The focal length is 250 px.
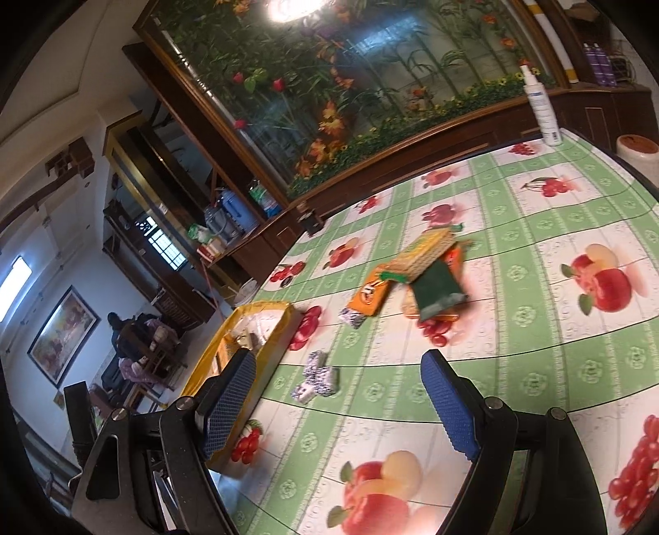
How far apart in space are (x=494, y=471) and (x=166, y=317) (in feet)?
16.502

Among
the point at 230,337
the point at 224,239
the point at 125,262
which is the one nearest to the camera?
the point at 230,337

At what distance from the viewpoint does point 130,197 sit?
2904 mm

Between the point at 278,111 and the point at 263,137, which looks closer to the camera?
the point at 278,111

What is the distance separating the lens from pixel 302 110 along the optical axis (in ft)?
3.770

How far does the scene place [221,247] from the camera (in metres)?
1.961

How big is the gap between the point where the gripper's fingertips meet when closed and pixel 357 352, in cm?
16.7

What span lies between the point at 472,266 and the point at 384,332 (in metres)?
0.133

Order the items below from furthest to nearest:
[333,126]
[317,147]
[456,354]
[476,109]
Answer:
[317,147], [333,126], [476,109], [456,354]

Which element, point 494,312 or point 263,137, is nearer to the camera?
point 494,312

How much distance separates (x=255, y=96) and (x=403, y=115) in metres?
0.847

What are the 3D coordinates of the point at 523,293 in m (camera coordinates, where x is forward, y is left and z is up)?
(0.200, -0.184, -0.010)

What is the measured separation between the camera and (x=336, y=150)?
126.4 cm

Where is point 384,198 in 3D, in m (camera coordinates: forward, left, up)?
(0.599, -0.120, 0.210)

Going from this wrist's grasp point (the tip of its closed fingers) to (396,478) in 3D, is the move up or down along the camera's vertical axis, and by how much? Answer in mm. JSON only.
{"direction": "down", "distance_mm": 117}

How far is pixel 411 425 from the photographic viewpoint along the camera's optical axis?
0.601 ft

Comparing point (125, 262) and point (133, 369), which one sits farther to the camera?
point (125, 262)

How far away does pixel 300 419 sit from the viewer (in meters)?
0.257

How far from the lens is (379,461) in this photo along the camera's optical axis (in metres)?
0.173

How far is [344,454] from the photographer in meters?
0.196

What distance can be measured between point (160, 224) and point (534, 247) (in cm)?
276.6

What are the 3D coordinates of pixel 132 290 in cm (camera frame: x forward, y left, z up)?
(385.3, 407.6, -14.3)

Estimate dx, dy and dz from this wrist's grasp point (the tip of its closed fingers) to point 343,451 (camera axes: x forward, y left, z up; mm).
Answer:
(70, -5, -120)

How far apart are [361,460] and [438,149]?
4.111ft

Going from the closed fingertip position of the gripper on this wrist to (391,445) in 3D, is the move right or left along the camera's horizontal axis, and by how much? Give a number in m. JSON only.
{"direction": "right", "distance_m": 0.046}

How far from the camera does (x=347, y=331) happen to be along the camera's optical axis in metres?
0.328

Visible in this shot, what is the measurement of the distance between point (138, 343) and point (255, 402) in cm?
314.7
